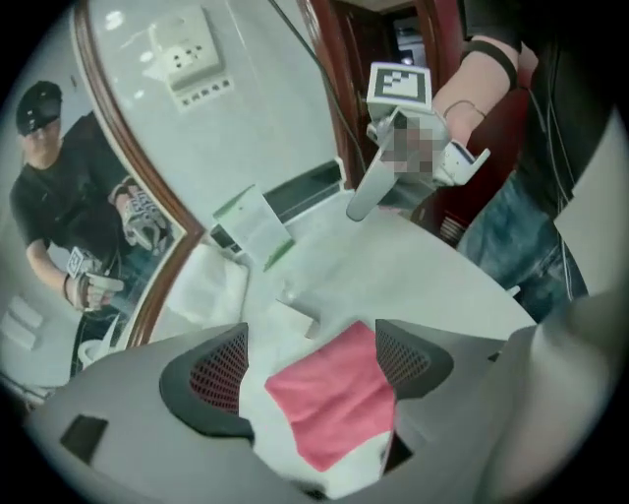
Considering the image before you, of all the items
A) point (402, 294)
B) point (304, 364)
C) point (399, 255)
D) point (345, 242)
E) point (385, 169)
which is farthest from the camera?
point (345, 242)

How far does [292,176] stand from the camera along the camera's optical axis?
0.31 meters

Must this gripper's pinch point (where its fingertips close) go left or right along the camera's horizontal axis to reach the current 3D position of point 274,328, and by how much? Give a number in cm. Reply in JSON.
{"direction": "left", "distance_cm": 6.5}

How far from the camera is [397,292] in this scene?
0.648 ft

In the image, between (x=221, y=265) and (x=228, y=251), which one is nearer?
(x=221, y=265)

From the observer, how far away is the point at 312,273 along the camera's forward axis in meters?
0.26

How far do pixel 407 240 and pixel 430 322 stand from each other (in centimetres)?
14.8

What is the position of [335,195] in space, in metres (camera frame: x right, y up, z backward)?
(0.069, 0.149, -0.392)

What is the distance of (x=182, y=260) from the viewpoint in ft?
0.69

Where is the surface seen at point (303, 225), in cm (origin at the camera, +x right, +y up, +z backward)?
(-1.8, 5.6, -35.3)

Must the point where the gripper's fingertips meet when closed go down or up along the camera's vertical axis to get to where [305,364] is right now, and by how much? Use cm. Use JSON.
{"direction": "down", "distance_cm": 9.2}

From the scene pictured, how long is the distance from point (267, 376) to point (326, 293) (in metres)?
0.15

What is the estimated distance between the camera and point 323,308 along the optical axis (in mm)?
216

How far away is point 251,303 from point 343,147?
1.290 feet

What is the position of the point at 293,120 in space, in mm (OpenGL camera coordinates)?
(-34, 252, -234)

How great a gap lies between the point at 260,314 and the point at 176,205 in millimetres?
248

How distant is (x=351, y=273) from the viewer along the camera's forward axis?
24.1 cm

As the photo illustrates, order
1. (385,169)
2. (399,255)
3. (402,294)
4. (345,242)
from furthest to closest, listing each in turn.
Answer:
1. (345,242)
2. (399,255)
3. (402,294)
4. (385,169)

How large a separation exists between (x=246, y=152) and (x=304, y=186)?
0.480ft

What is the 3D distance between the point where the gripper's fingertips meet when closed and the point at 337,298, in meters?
0.12

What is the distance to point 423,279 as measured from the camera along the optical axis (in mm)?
196

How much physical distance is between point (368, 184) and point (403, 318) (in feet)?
0.59

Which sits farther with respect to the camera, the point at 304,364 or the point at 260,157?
the point at 260,157

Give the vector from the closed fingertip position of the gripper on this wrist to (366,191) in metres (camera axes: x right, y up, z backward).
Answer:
(0.052, 0.116, -0.038)

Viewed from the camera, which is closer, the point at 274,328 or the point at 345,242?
the point at 274,328

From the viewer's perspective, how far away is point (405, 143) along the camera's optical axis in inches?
4.24

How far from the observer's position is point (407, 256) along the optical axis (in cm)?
22.8
